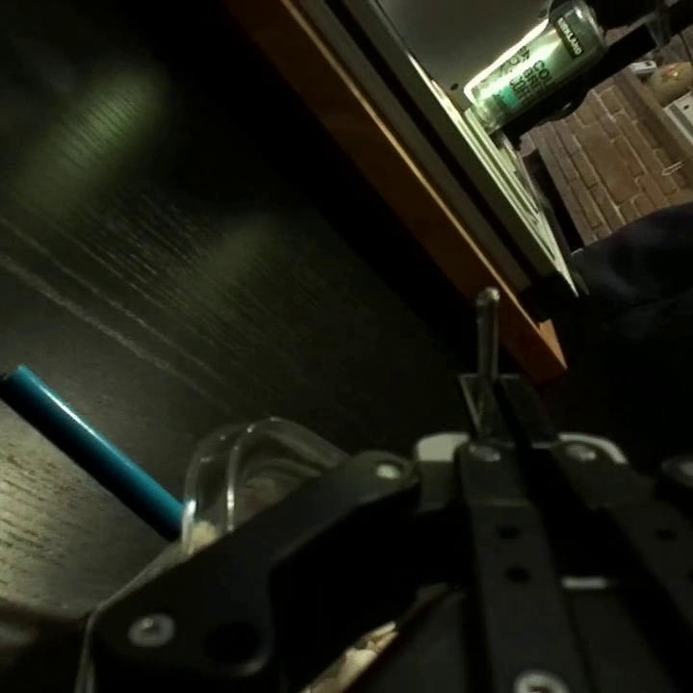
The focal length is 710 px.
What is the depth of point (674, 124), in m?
3.048
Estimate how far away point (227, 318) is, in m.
0.305
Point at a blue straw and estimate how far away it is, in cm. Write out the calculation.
Location: (18, 386)
Opposite edges: (4, 374), (180, 528)
Size in the image = √((180 - 4)² + (528 - 374)²) = 234 px
True size ≈ 6.9 cm
Depth = focal length · true size / size in the image = 710 · 6.9 / 234 = 20.9 cm
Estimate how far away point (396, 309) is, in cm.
48.1
